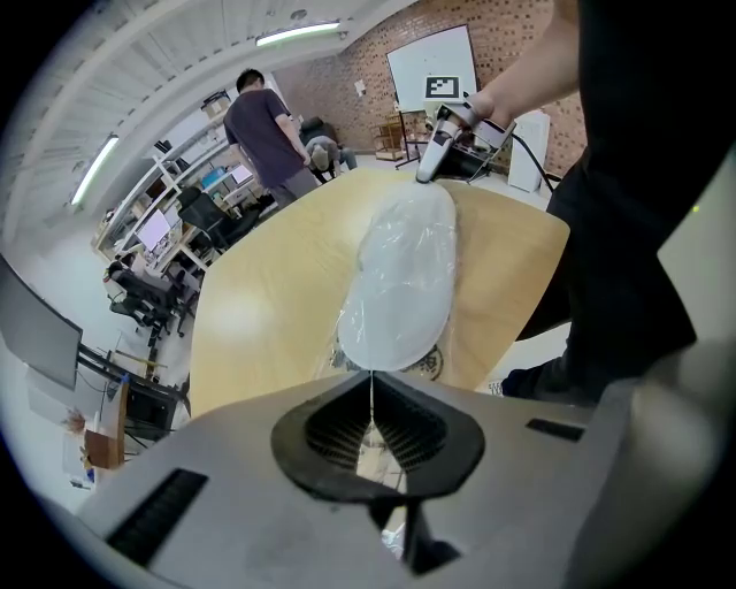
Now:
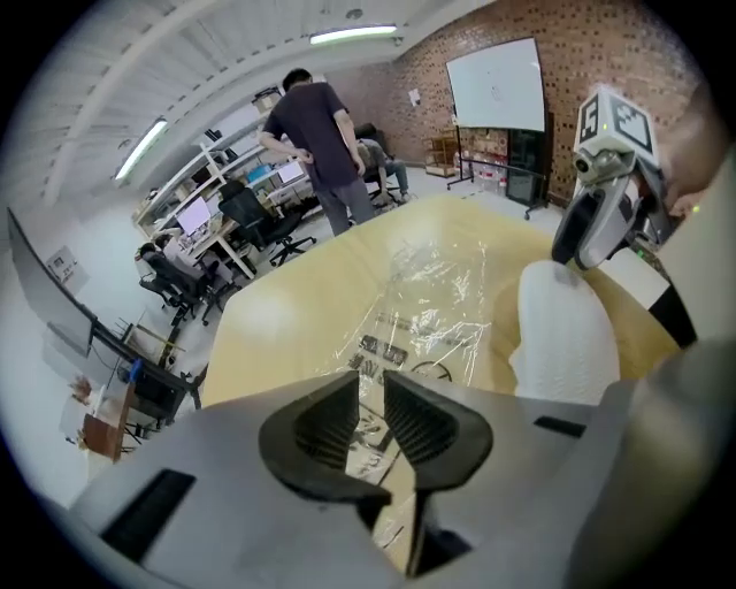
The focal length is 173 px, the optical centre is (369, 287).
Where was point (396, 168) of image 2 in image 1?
[345, 156]
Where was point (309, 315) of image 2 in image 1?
[269, 249]
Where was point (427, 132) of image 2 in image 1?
[374, 120]
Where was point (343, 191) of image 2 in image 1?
[295, 186]
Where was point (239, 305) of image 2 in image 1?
[218, 267]
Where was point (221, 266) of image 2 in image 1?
[187, 275]
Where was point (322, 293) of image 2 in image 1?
[276, 237]
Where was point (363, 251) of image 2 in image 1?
[303, 210]
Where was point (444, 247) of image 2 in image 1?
[351, 196]
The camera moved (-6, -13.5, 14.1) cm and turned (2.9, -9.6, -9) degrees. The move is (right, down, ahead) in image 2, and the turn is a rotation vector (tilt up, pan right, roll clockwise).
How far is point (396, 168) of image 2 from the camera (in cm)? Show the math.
Match in image 1: (345, 156)
Lens distortion: too large to triangulate
Depth ≈ 193.8 cm
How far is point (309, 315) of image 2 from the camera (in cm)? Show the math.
Match in image 1: (269, 249)
Lens distortion: too large to triangulate
Depth ≈ 24.1 cm
